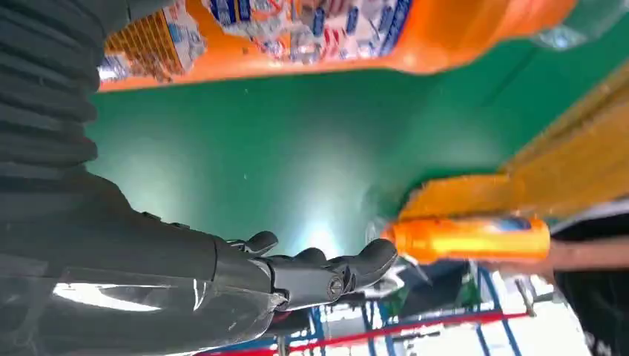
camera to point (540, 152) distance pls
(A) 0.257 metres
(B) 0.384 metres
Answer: (B) 0.384 metres
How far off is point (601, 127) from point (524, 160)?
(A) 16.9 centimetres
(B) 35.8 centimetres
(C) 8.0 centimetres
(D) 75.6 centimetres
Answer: (C) 8.0 centimetres
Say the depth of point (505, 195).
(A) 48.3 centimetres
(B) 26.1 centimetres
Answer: (A) 48.3 centimetres
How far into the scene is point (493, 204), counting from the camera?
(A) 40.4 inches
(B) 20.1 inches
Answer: (B) 20.1 inches
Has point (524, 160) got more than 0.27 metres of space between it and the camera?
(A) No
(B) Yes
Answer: (B) Yes
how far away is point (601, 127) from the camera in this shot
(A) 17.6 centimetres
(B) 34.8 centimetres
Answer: (B) 34.8 centimetres
